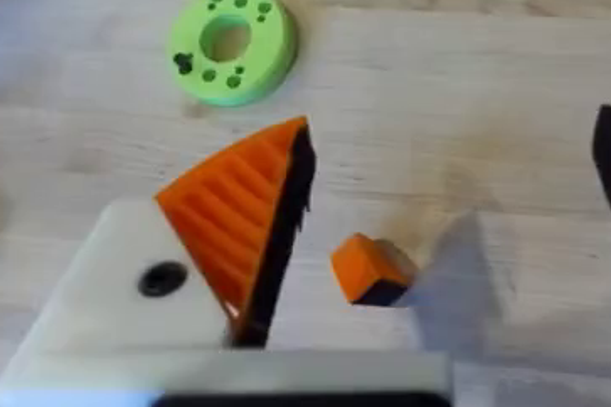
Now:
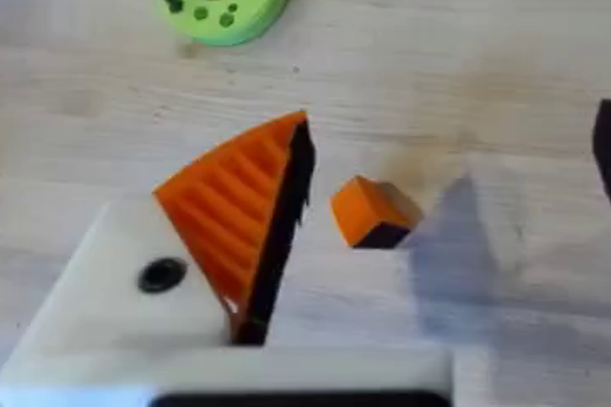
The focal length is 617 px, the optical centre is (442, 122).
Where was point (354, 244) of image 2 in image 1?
[353, 300]
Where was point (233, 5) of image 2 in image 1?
[240, 68]
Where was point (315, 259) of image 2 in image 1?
[315, 315]
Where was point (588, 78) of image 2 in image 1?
[578, 139]
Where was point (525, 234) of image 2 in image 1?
[521, 292]
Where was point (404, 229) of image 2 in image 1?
[402, 286]
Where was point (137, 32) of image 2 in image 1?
[145, 93]
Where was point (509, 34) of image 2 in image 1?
[503, 97]
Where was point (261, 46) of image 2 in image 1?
[265, 106]
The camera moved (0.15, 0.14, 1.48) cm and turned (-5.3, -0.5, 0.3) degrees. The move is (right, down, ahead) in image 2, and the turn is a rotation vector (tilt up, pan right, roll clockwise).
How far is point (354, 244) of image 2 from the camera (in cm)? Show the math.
In image 1: (353, 300)
Lens distortion: small
With the camera's turn undone = (353, 300) rotated by (5.3, 0.5, -0.3) degrees = (361, 240)
Disparity in x = 361 − 354 = 7 px, too small to triangulate
Estimated depth ≈ 29.1 cm
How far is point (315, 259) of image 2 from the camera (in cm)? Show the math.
In image 1: (315, 315)
Lens distortion: small
With the camera's turn undone = (315, 315) rotated by (5.3, 0.5, -0.3) degrees = (324, 254)
Disparity in x = 324 − 315 = 9 px, too small to triangulate
Estimated depth ≈ 37.6 cm
